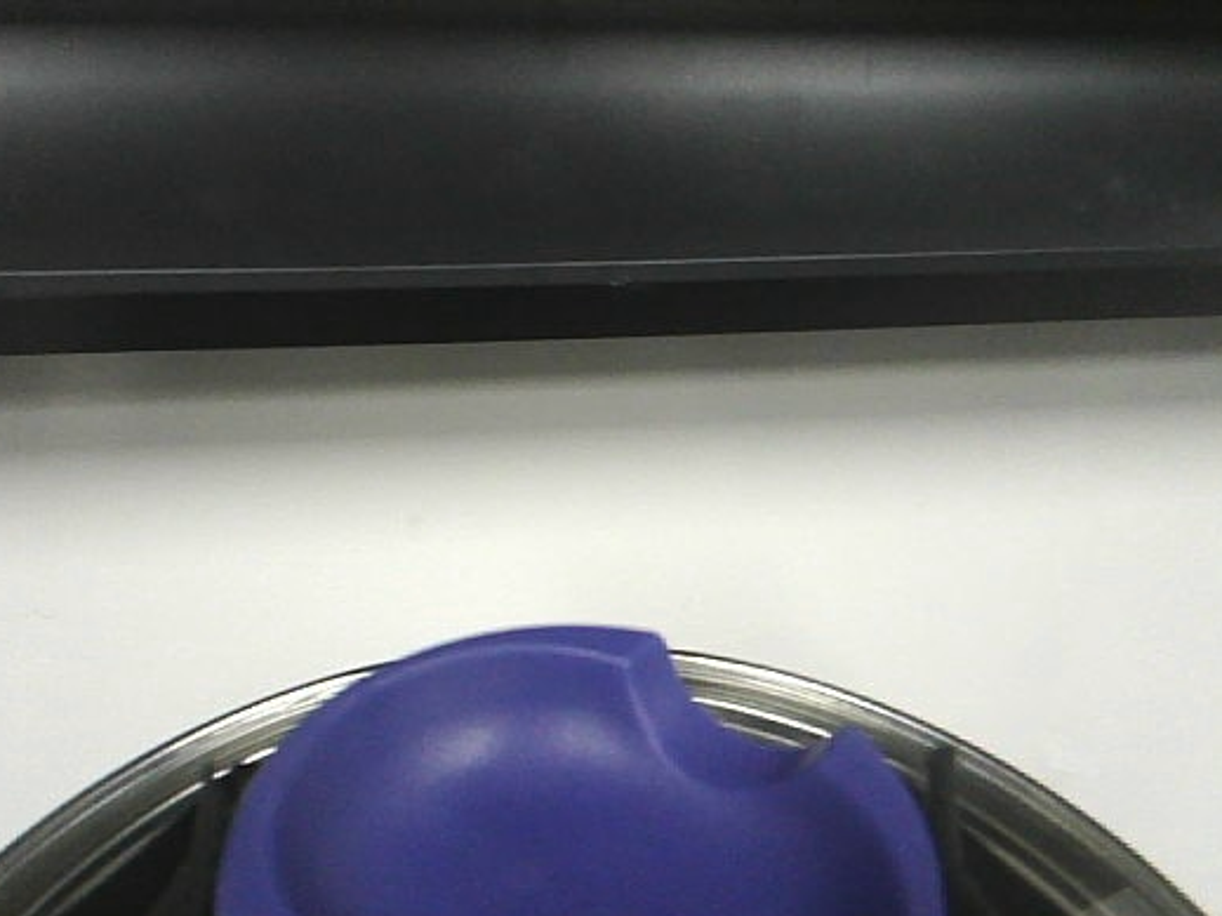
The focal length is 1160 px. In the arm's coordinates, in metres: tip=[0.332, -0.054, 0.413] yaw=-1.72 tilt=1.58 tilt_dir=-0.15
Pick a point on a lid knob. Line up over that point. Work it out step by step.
Lid knob: at (573, 907)
Spot straight below the gripper: (569, 848)
Gap right in the picture ≈ 0.000 m
Gap up in the picture ≈ -0.012 m
Picture right, in the arm's axes = (cos(yaw), sin(yaw)) = (cos(-1.72), sin(-1.72)) = (-0.149, -0.989)
Picture up, in the arm's axes = (-sin(yaw), cos(yaw)) = (0.989, -0.149)
Move = gap right × picture right + gap up × picture up = 0.000 × (-0.149, -0.989) + (-0.012) × (0.989, -0.149) = (-0.012, 0.002) m
Target = tip + move = (0.332, -0.054) + (-0.012, 0.002) = (0.320, -0.052) m
Distance to move = √((-0.012)² + 0.002²) = 0.012 m
Already lined up (within 0.02 m)? 0.012 < 0.02, so yes
